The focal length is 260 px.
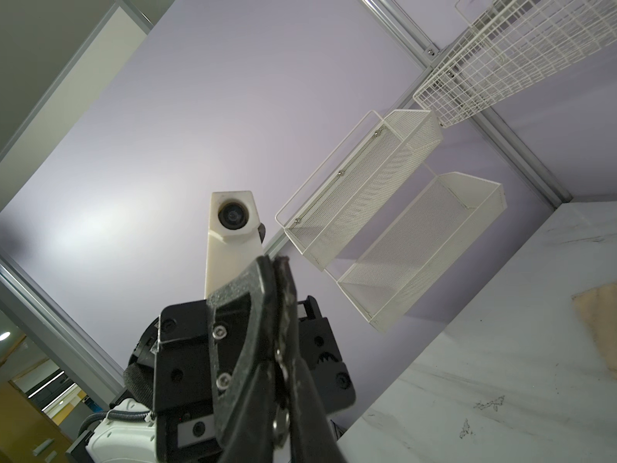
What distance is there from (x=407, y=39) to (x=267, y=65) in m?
0.318

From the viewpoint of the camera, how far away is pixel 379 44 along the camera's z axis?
1.991ft

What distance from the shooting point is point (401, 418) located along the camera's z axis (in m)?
0.537

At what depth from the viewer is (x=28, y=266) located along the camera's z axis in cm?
56.6

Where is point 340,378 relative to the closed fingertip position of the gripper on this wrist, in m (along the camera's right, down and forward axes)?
(0.028, 0.026, 0.049)

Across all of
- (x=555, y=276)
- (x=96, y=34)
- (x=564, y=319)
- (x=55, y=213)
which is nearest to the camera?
(x=564, y=319)

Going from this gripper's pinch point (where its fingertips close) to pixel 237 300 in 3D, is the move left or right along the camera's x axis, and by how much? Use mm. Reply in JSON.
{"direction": "left", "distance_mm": 20}

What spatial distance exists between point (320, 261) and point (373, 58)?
0.458 meters

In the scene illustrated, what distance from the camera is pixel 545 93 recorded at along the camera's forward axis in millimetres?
521

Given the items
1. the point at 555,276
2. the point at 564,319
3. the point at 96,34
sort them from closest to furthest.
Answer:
the point at 564,319 < the point at 555,276 < the point at 96,34

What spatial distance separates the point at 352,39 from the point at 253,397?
27.86 inches

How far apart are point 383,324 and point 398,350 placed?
0.192 m

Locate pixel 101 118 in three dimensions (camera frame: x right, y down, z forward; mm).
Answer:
(-494, -253, 559)

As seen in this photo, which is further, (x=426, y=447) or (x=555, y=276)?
(x=555, y=276)

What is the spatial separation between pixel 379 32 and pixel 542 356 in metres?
0.654

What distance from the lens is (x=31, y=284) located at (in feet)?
1.846

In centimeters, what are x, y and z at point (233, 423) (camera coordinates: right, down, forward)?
(-3.1, 7.3, 10.4)

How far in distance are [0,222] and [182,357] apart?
0.811 metres

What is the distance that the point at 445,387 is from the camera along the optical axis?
51.6cm

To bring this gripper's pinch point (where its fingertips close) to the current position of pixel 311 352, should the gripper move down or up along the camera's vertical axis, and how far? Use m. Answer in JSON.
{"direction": "down", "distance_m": 0.019}

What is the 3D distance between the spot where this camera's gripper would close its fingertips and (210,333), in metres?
0.053

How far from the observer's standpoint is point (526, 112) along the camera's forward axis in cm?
57.7

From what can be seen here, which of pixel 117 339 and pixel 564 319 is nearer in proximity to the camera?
pixel 564 319

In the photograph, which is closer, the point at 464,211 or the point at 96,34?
the point at 464,211

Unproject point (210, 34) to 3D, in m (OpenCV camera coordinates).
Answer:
(-0.229, -0.429, 0.570)

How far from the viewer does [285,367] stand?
0.298 feet

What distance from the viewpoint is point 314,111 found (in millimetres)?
603
